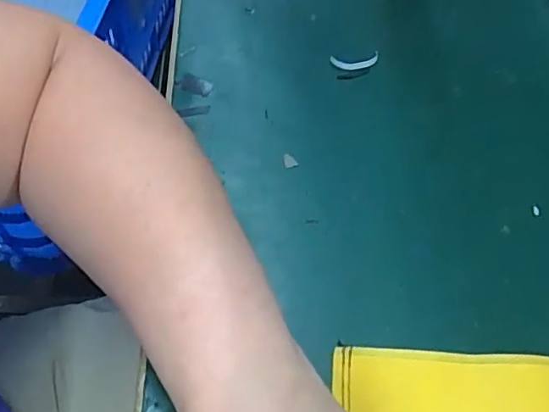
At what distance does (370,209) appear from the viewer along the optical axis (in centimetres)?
33.9

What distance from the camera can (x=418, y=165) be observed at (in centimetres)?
35.8

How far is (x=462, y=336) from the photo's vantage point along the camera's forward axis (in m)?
0.300

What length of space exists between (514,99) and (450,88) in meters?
0.046

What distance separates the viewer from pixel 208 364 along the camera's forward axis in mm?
210

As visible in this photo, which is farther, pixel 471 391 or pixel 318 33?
pixel 318 33

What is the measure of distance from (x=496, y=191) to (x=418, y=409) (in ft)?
0.489

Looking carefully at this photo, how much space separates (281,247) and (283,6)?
0.198 m

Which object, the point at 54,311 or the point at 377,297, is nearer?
the point at 377,297

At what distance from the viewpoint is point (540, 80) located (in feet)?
1.332

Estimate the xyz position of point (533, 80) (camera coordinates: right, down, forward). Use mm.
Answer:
(188, -91, 406)

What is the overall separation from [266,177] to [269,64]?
0.291 ft

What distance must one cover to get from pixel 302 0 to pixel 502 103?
165mm

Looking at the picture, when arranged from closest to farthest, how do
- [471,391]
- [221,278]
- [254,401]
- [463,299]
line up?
[254,401], [221,278], [471,391], [463,299]

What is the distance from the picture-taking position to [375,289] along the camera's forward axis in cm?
31.1

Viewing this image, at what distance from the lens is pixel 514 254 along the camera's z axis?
1.083 ft

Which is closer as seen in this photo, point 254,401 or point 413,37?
point 254,401

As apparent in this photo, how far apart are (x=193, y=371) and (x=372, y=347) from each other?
0.118 m

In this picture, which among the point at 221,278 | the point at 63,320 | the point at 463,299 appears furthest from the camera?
the point at 63,320

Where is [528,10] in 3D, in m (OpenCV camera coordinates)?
(0.200, -0.154, 0.440)

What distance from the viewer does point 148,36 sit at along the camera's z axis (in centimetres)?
64.1

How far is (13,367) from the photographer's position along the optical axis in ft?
1.395

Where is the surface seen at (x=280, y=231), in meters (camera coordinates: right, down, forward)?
(0.003, 0.015, 0.327)
